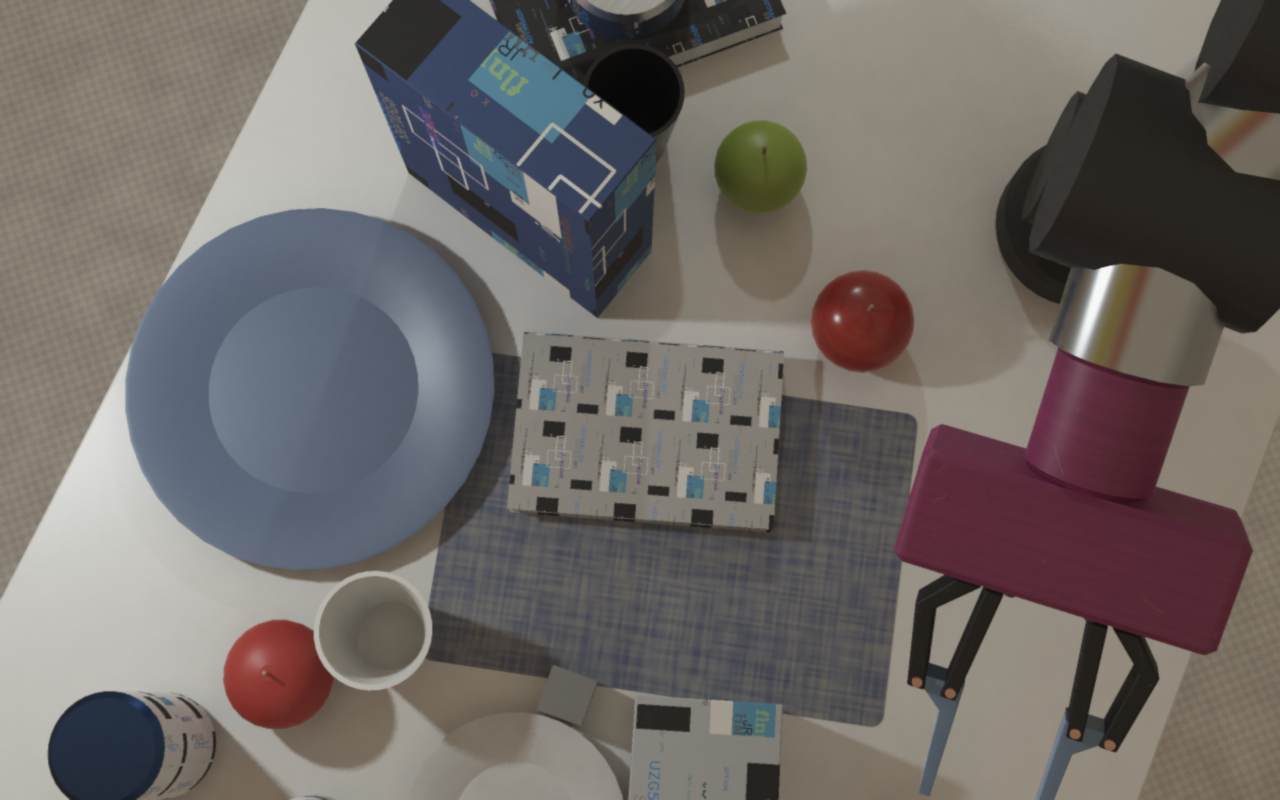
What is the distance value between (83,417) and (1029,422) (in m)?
1.357

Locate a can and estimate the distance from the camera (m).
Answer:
(131, 746), 0.893 m

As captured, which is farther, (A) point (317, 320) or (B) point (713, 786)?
(A) point (317, 320)

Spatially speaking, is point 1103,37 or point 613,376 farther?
point 1103,37

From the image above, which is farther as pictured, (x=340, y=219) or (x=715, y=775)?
(x=340, y=219)

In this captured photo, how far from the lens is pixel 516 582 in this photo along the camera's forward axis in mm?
1032

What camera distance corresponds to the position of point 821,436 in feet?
3.451

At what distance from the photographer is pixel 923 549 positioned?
0.666m

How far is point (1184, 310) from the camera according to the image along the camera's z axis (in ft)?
2.026

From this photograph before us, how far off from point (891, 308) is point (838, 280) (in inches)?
1.59

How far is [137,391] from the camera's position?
1039 mm

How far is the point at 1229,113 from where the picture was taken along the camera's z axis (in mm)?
594

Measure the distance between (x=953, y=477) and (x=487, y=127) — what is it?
34.6 cm

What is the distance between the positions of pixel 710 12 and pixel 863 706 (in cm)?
47.5

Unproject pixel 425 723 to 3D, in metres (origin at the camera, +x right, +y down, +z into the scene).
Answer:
(-0.137, 0.207, 1.015)

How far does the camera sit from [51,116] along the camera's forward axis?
82.11 inches

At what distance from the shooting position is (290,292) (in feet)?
3.492

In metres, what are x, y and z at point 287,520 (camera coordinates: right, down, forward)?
(-0.229, 0.078, 1.029)
